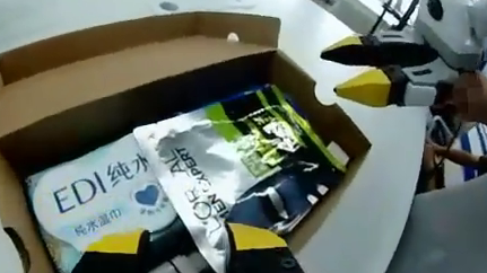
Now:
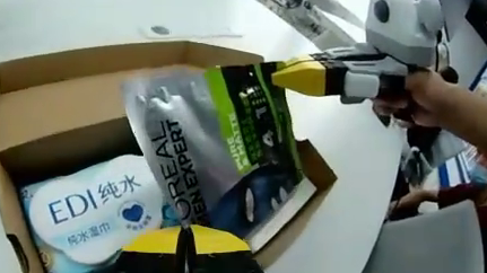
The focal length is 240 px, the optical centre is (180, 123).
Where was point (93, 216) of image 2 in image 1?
[102, 201]
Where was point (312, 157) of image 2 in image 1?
[343, 123]
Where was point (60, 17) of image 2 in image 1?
[64, 5]
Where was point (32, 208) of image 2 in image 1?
[36, 197]
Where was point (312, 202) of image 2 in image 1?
[346, 172]
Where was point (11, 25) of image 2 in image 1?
[15, 19]
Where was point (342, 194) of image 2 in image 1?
[376, 166]
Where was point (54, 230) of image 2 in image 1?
[60, 220]
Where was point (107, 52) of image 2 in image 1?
[113, 30]
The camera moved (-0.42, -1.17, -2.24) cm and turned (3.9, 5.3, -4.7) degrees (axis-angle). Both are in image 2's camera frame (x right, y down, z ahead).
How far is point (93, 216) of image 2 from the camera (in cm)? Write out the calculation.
Same point in image 1: (102, 201)
Lens distortion: too large to triangulate
Depth by eye ≈ 15.7 cm
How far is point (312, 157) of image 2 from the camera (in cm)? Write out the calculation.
Same point in image 1: (343, 123)
Lens distortion: too large to triangulate
Depth by eye ≈ 24.2 cm
